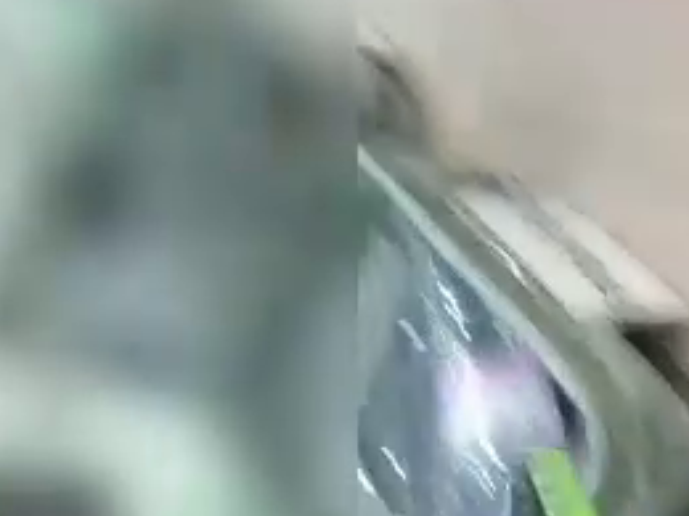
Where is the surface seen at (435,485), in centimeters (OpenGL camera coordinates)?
(5.3, -12.7, -52.8)

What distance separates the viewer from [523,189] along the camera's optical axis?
563 mm

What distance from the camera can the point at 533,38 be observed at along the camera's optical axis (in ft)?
1.942

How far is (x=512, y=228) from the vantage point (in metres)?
0.470

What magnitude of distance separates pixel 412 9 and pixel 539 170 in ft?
0.747

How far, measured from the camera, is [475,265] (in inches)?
16.10

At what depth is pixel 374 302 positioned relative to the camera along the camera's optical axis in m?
0.617

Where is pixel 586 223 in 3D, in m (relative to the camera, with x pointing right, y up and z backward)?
(0.129, 0.018, -0.500)

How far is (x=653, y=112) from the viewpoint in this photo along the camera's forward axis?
1.613ft

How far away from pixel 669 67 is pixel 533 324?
7.80 inches

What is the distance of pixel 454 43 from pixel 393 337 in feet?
0.719

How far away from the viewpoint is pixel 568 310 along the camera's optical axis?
0.402m

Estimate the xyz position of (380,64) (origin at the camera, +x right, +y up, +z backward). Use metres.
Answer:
(0.029, 0.150, -0.743)

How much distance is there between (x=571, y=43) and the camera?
0.561m

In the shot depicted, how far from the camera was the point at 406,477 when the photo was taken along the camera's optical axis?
21.82 inches
